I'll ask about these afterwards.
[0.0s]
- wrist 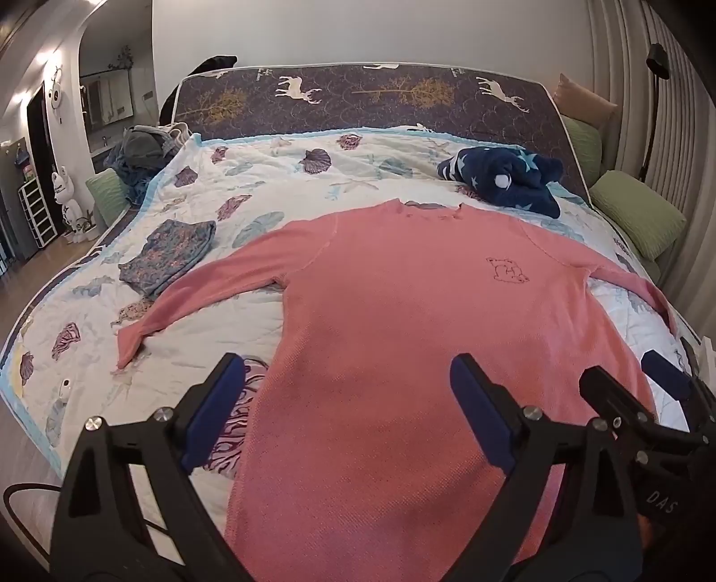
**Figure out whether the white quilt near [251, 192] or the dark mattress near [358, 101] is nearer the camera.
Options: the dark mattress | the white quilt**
the white quilt

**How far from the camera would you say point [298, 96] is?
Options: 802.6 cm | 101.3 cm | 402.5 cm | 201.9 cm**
101.3 cm

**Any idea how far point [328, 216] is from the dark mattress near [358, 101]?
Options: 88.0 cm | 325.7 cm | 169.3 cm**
88.0 cm

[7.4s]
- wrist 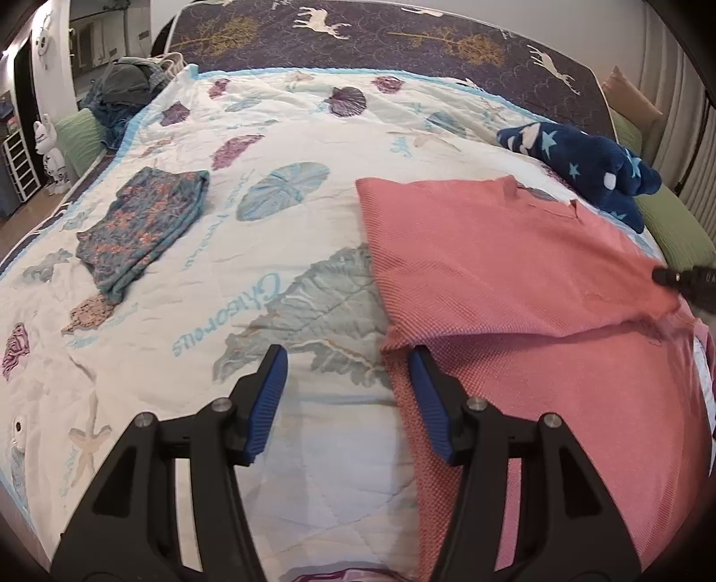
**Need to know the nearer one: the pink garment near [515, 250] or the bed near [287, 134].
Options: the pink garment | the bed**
the pink garment

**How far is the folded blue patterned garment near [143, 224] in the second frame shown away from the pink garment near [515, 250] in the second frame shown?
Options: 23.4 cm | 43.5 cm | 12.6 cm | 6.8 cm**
43.5 cm

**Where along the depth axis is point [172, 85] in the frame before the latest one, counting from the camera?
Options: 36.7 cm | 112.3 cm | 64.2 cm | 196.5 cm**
112.3 cm

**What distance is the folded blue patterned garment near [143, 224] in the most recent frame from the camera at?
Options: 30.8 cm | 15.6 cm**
30.8 cm

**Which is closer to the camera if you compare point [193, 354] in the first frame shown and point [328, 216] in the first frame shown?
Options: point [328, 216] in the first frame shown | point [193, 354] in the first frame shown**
point [193, 354] in the first frame shown

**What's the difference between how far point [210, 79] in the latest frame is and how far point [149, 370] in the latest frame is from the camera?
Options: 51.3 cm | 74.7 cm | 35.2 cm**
51.3 cm

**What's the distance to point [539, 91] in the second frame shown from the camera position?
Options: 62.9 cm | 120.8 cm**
62.9 cm

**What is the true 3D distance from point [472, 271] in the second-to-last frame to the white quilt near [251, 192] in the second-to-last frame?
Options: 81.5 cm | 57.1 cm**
57.1 cm

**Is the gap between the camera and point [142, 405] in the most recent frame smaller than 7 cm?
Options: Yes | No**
No

